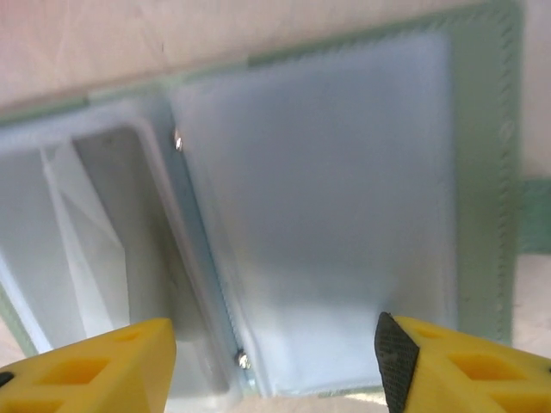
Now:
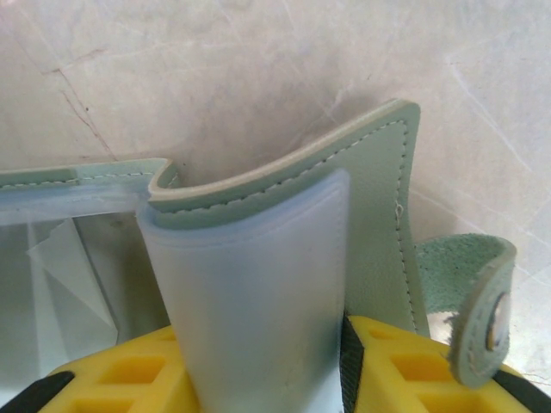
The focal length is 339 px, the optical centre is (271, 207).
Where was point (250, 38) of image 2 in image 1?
out of view
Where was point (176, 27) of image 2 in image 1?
out of view
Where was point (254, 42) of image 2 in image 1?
out of view
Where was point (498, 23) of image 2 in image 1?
out of view
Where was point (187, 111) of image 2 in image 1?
[253, 47]
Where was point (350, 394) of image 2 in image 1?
on the gripper
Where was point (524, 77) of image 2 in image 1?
out of view
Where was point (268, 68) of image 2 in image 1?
out of view
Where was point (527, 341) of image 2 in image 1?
out of view
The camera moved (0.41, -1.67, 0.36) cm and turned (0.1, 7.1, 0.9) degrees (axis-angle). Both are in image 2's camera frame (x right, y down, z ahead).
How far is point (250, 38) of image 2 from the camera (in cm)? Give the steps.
In image 1: out of view, so can't triangulate
Estimated depth: about 7.2 cm
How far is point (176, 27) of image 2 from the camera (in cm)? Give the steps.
In image 1: out of view, so can't triangulate
Estimated depth: about 7.1 cm
